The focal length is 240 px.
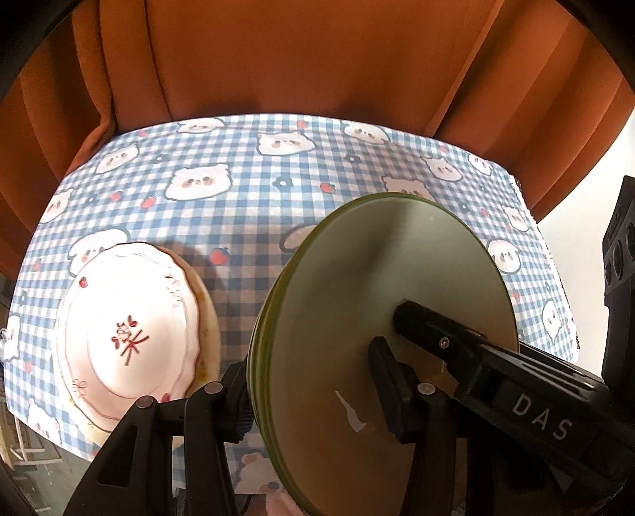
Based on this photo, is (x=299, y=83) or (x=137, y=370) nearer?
(x=137, y=370)

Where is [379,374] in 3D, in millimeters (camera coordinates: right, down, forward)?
(25, 40, 94)

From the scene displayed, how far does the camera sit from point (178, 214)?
0.893 feet

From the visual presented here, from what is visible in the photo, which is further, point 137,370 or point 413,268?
point 137,370

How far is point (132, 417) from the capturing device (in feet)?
0.175

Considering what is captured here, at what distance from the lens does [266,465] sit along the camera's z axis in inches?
6.80

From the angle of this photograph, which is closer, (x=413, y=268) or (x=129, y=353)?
(x=413, y=268)

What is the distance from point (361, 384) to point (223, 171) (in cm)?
33.9

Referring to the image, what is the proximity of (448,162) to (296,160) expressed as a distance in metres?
0.366

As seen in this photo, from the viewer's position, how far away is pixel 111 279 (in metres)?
0.178

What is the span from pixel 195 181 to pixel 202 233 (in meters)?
0.103

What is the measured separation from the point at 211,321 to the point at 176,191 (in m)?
0.221

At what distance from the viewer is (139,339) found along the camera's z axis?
0.174 metres

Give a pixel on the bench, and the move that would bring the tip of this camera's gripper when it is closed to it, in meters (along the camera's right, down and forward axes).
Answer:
[246, 206], offset (-0.094, -0.126, 0.166)

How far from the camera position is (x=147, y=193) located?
0.279 metres

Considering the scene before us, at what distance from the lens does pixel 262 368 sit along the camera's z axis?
0.201ft

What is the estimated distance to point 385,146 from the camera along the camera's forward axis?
0.432 meters

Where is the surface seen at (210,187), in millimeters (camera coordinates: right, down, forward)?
(-154, -127, 301)
